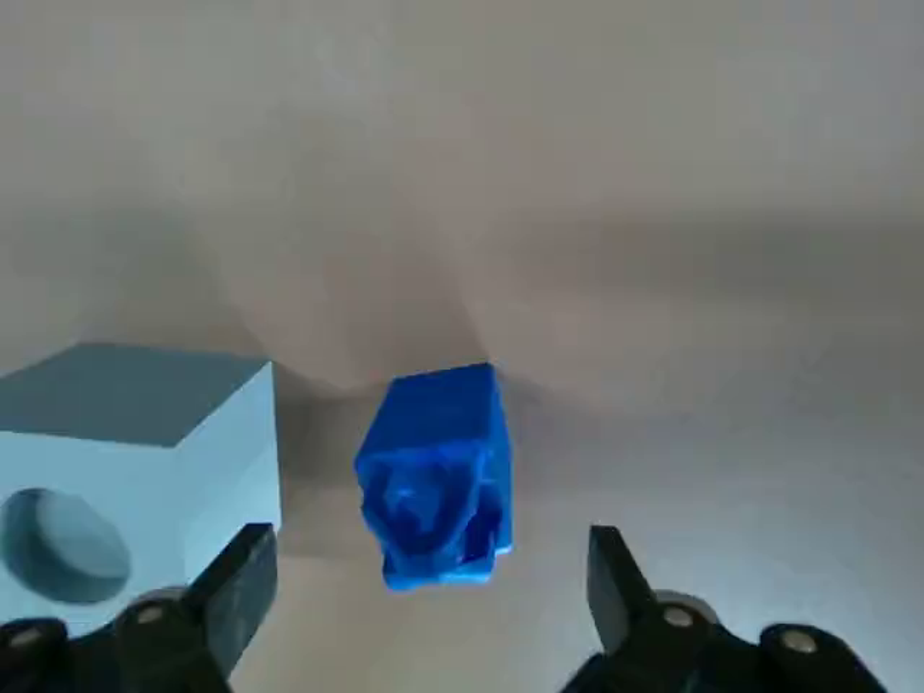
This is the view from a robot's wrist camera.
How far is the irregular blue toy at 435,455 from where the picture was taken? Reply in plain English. Its depth is about 18.1 cm.
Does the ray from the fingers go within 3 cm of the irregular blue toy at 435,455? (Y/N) Y
